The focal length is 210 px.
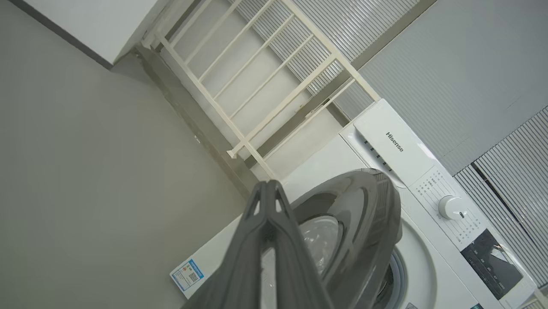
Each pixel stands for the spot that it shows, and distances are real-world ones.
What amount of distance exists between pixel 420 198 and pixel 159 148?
0.907 metres

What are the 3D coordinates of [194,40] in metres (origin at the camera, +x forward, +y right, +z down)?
(1.098, -0.416, -0.582)

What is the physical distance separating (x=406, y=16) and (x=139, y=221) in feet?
4.253

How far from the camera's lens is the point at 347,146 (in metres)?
0.435

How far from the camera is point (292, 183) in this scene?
1.553 feet

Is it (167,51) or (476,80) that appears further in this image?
(167,51)

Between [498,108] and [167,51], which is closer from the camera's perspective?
[498,108]

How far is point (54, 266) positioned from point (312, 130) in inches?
38.41

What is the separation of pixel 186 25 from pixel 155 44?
0.241 meters

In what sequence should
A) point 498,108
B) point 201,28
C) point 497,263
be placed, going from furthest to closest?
point 201,28
point 498,108
point 497,263

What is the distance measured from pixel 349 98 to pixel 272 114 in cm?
37.2

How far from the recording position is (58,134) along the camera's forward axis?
573mm

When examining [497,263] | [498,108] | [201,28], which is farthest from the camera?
[201,28]

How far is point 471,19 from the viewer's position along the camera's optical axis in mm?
829

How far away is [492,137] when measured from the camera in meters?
0.871

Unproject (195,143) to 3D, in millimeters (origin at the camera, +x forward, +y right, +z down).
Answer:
(1100, -410, -34)

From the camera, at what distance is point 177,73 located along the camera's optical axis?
1.177 metres

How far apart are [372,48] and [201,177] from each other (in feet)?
3.205

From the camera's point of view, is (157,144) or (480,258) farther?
(157,144)

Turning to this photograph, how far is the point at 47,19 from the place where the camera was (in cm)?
77.0

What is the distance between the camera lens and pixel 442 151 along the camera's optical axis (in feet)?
3.006

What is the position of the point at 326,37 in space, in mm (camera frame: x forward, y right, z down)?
(971, 253, -525)

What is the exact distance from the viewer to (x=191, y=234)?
740 millimetres
